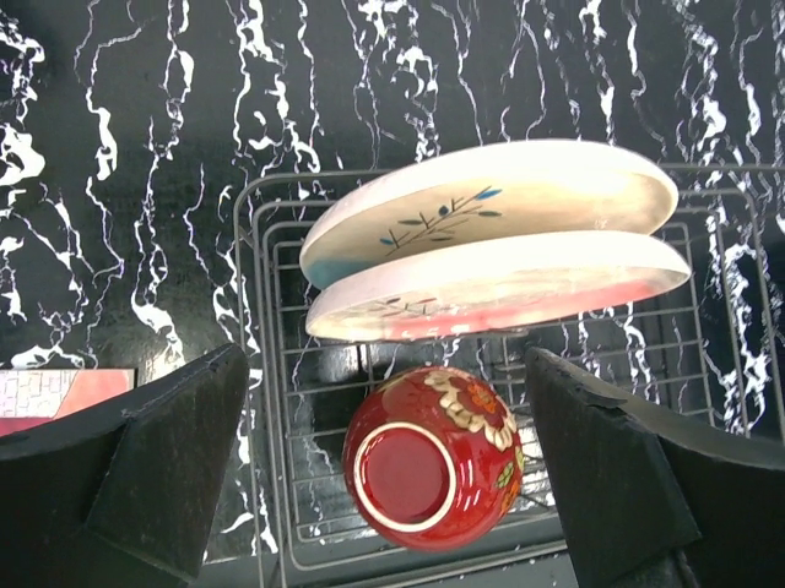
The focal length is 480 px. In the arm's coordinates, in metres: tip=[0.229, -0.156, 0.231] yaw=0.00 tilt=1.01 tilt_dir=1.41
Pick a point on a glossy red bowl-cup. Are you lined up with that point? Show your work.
Glossy red bowl-cup: pixel (432, 450)
Where the gripper would land if lowered straight down: (316, 357)
Gap right in the picture ≈ 0.052 m
Gap up in the picture ≈ -0.049 m
Picture right, in the arm's axes = (cos(yaw), sin(yaw)) = (cos(0.00), sin(0.00)) = (1.000, 0.000)
Picture up, in the arm's axes = (-sin(yaw), cos(yaw)) = (0.000, 1.000)
Move = gap right · picture right + gap up · picture up = 0.052 · (1.000, 0.000) + (-0.049) · (0.000, 1.000) = (0.052, -0.049) m
Goal = tip + move = (0.229, -0.156) + (0.052, -0.049) = (0.281, -0.205) m
Length of the move = √(0.052² + (-0.049)²) = 0.071 m
Lined up (within 0.02 m)? 0.071 ≥ 0.02, so no
